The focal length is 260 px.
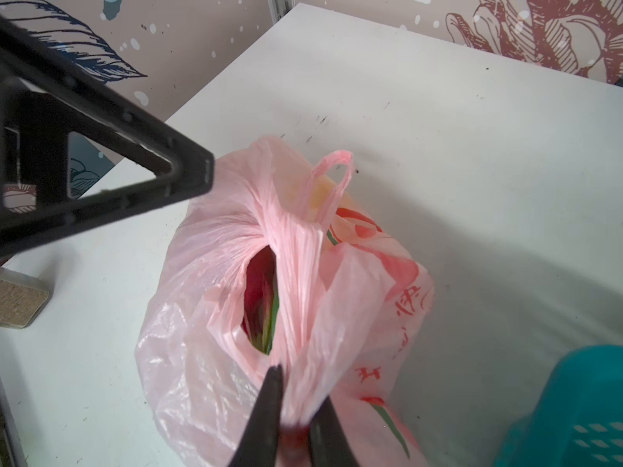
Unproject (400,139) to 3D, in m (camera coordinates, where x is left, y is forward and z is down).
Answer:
(-0.113, 0.343, -0.113)

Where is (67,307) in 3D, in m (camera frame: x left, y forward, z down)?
(0.304, 0.306, 0.086)

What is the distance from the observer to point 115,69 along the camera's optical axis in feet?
1.293

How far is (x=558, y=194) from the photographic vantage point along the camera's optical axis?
28.6cm

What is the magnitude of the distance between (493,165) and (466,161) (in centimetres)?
2.7

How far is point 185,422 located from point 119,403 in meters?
0.196

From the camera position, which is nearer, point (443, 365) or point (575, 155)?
point (443, 365)

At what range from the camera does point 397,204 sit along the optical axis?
306 mm

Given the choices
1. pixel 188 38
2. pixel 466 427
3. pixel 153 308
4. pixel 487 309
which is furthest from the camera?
pixel 188 38

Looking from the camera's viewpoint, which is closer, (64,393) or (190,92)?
(64,393)

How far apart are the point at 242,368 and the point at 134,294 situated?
26.0 cm

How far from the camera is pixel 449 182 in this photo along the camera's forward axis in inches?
12.14

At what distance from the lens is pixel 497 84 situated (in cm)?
35.9

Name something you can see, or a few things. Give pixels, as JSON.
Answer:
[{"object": "twisted handle strand", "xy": [296, 263]}, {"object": "plastic bag", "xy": [204, 343]}, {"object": "fruit", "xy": [260, 299]}]

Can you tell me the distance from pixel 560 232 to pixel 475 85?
20.8 centimetres

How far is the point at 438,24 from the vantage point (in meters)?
0.414

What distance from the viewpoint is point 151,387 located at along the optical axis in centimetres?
14.4

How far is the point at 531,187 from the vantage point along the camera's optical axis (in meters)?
0.294
